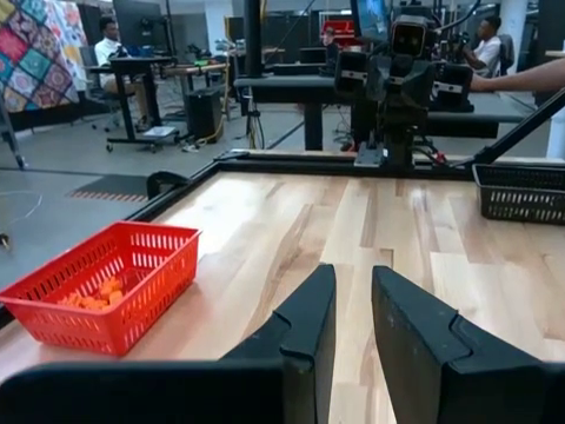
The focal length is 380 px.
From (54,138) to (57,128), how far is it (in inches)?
21.85

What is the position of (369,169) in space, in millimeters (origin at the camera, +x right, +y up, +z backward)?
(166, 82, -719)

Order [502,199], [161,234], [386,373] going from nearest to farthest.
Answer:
[386,373] < [161,234] < [502,199]

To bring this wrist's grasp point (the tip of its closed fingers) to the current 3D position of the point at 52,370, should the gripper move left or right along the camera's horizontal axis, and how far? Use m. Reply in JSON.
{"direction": "left", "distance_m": 0.042}

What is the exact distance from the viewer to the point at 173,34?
14.970 ft

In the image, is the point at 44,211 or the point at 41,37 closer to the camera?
the point at 44,211

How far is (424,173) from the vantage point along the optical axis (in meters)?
0.69

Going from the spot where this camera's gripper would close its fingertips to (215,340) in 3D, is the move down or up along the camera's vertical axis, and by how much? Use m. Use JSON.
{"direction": "down", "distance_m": 0.094}

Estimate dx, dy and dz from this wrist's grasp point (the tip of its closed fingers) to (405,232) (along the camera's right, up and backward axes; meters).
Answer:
(0.147, -0.008, -0.397)

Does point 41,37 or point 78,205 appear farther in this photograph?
point 41,37

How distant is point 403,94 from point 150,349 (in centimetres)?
39.7

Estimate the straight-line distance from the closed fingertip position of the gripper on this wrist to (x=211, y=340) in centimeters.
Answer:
26.7

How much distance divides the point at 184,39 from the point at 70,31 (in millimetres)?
1402

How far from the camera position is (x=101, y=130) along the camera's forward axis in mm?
5409

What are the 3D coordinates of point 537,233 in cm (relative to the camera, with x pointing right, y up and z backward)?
(34.0, -2.9, -47.6)

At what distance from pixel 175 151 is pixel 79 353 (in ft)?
13.78

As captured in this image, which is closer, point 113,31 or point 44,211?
point 44,211

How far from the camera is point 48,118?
5278mm

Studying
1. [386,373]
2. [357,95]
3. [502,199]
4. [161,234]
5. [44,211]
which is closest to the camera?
[386,373]

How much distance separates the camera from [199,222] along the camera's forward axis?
22.85 inches

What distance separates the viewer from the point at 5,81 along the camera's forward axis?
4638 mm

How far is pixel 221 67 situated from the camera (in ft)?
16.49

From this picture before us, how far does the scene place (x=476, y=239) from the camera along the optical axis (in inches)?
18.67

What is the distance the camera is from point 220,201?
25.43 inches

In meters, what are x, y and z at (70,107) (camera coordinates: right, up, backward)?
(-2.853, 1.408, -5.435)

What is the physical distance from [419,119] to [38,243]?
99.44 inches

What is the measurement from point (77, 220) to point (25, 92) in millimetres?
3019
